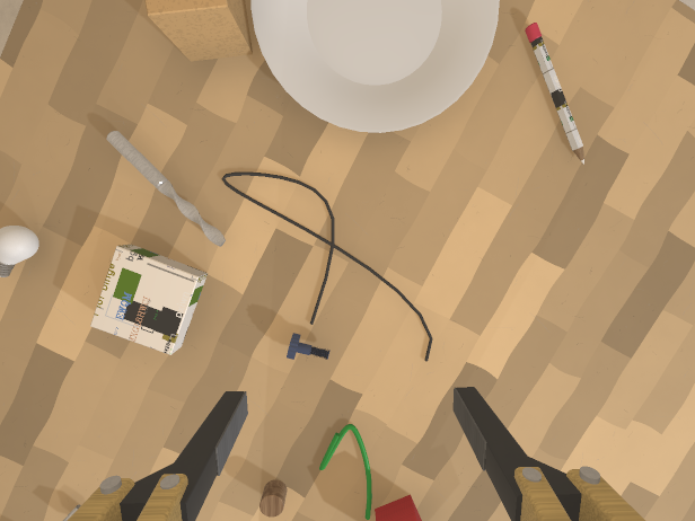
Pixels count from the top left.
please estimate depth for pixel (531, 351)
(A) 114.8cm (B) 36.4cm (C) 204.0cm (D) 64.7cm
B

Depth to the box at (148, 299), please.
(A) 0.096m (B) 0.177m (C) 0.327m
C

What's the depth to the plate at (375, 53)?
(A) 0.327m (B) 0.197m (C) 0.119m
A

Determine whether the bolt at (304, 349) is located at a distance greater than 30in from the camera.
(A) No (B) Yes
A

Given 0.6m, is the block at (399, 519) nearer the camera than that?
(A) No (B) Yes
B

